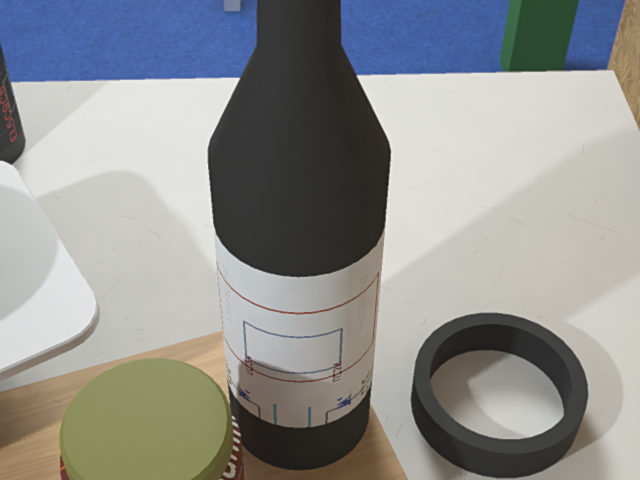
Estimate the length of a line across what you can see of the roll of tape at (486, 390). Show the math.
Physical size ≈ 9.0 cm
Edge pixels: (414, 367), (580, 422)
Size in pixels = √((580 - 414)² + (422 - 367)²) = 175 px
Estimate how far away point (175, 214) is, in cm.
64.6
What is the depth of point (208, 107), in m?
0.726
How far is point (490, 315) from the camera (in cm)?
55.8
